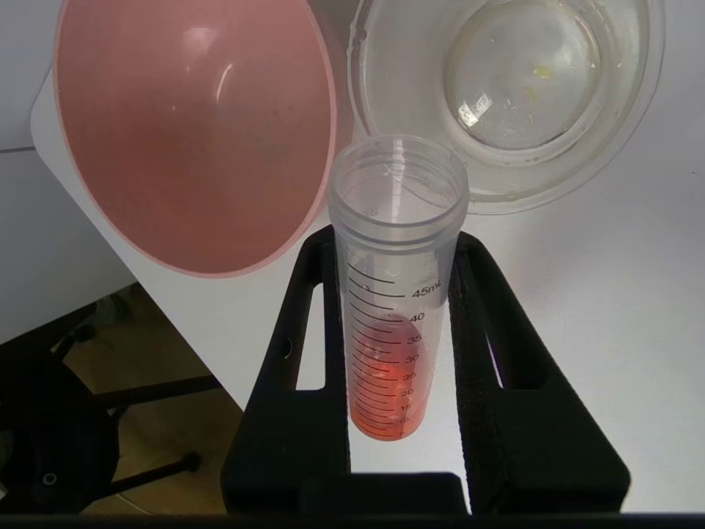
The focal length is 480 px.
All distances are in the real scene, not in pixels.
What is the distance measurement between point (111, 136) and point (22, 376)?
2.888ft

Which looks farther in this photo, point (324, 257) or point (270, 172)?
point (270, 172)

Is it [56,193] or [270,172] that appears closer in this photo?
[270,172]

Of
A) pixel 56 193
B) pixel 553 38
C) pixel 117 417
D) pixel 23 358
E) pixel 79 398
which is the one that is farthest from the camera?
pixel 117 417

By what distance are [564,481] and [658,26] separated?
0.676ft

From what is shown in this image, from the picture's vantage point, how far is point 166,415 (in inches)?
68.47

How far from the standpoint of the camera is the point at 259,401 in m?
0.079

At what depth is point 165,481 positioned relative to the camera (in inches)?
72.72

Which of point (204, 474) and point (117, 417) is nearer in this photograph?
point (117, 417)

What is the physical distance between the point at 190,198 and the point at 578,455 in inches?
9.51

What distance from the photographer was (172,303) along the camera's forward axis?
355 millimetres

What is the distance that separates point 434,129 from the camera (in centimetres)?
23.9

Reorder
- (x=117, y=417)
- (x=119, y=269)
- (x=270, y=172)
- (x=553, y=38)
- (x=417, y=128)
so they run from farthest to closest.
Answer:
(x=117, y=417) → (x=119, y=269) → (x=270, y=172) → (x=417, y=128) → (x=553, y=38)

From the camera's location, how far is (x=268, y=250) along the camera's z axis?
218 mm

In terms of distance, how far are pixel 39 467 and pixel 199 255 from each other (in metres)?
0.960

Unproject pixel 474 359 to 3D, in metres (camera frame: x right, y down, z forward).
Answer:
(0.023, 0.018, 0.089)

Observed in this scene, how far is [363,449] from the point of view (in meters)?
0.326

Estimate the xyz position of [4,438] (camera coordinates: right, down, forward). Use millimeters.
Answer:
(-671, 335, 908)

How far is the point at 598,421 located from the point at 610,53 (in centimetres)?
18.4

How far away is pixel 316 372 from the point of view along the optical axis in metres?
0.320

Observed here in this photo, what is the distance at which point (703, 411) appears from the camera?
23.1 centimetres

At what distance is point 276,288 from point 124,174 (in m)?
0.114

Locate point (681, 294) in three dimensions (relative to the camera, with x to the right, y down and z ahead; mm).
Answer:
(154, 14, 220)
